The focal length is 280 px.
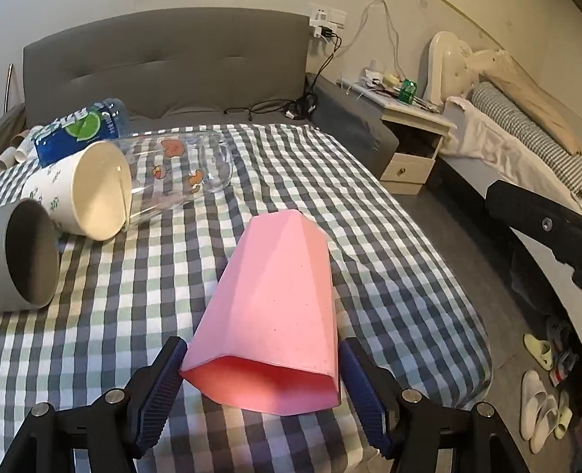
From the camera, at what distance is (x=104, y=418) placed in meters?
0.05

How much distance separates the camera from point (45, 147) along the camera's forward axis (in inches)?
7.22

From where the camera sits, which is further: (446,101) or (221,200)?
(446,101)

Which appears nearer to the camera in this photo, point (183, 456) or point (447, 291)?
point (183, 456)

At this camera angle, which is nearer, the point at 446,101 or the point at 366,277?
the point at 366,277

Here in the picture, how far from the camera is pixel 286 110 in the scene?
3.334 feet

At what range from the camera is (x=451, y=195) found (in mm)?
1556

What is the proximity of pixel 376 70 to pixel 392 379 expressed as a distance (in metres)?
1.38

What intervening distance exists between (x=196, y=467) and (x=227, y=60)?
1.12 meters

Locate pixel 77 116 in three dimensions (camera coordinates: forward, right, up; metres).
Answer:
(0.210, -0.222, 0.141)

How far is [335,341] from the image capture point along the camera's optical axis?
0.330 feet

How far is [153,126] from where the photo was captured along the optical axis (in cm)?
81.1

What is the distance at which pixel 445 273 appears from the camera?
0.732ft

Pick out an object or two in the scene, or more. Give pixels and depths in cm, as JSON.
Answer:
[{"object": "checked tablecloth", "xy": [139, 314], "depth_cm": 14.3}, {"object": "pink faceted cup", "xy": [273, 305], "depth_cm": 9.9}, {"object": "white paper cup", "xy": [81, 195], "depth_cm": 13.9}, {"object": "blue bottle", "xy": [81, 130], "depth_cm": 20.9}]

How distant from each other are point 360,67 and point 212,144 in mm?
1304

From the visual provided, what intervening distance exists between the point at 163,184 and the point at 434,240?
123.1 centimetres

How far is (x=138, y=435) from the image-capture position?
5.0 centimetres

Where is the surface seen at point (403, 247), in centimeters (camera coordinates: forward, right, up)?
(23.6, 10.2, -0.8)
